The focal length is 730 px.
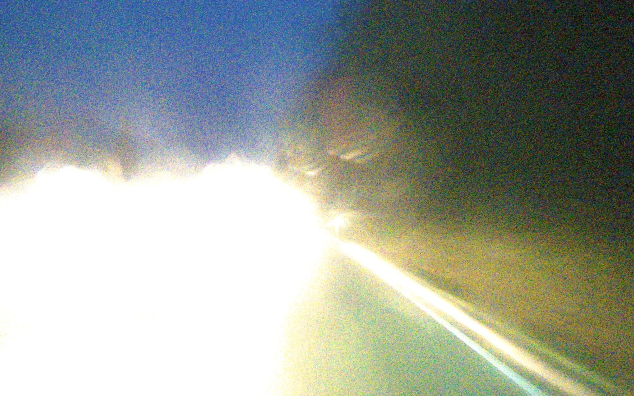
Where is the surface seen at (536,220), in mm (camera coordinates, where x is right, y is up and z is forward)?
(5734, -554, 19032)

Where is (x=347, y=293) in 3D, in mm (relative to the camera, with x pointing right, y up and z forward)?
(557, -1666, 13316)

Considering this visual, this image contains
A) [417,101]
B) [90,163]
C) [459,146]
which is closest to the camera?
[90,163]

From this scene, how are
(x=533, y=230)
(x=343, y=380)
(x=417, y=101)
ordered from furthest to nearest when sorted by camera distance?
(x=417, y=101) > (x=533, y=230) > (x=343, y=380)

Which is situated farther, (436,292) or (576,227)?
(576,227)

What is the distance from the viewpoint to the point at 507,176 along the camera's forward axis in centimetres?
2753

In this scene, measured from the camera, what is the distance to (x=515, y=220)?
20.7m

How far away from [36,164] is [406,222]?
33.4m

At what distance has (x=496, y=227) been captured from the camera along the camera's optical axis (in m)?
20.5

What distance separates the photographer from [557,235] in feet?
52.9

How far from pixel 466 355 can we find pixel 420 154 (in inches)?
1312

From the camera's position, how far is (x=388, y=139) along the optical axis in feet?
152

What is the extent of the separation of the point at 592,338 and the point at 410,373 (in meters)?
3.20

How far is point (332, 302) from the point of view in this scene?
1218 cm

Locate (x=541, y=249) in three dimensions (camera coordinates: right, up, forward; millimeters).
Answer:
(4859, -1056, 15737)

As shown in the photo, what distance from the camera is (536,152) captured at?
861 inches

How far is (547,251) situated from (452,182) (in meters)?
18.7

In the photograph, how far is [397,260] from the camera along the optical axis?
2163 centimetres

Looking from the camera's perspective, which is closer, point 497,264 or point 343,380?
point 343,380

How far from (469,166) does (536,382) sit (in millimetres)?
25226

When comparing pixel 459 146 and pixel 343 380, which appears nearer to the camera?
pixel 343 380

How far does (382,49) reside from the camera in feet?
102

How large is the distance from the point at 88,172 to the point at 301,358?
5806 mm
